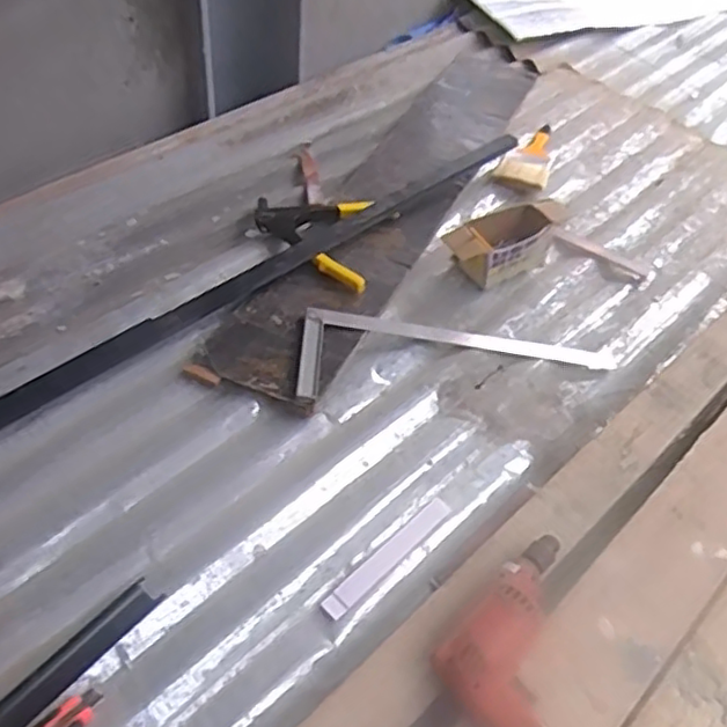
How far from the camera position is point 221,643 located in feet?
2.67

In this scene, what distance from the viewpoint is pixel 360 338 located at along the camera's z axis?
1.14 metres

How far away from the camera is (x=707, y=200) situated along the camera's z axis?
5.006ft

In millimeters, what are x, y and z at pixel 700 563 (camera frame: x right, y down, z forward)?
(428, 253, 915)

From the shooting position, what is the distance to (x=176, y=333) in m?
1.10

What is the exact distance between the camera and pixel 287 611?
85.2 centimetres

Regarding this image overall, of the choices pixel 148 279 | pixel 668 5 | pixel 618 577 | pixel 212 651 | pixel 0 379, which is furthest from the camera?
pixel 668 5

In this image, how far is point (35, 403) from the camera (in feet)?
3.29

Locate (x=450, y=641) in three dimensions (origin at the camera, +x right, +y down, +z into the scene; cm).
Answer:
(9.4, 30.0, 77.7)

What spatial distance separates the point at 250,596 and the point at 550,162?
3.632 feet

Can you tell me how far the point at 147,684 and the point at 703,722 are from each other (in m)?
0.60

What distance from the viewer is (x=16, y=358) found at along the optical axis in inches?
42.17

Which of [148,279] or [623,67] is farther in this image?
[623,67]

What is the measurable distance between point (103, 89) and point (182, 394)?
2.344ft

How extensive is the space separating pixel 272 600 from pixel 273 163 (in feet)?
3.15

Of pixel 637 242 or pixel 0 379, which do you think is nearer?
pixel 0 379

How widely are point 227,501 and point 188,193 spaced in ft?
2.36

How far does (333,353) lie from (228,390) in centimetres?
16.7

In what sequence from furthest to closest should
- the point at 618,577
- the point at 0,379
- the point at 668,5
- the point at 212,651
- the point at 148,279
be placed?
1. the point at 668,5
2. the point at 148,279
3. the point at 0,379
4. the point at 618,577
5. the point at 212,651

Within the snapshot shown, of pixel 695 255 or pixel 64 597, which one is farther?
pixel 695 255

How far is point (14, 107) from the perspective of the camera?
51.28 inches

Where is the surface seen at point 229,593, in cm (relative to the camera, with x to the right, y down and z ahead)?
(-15.7, 27.0, 85.0)

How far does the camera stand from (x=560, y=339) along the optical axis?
1.22 m
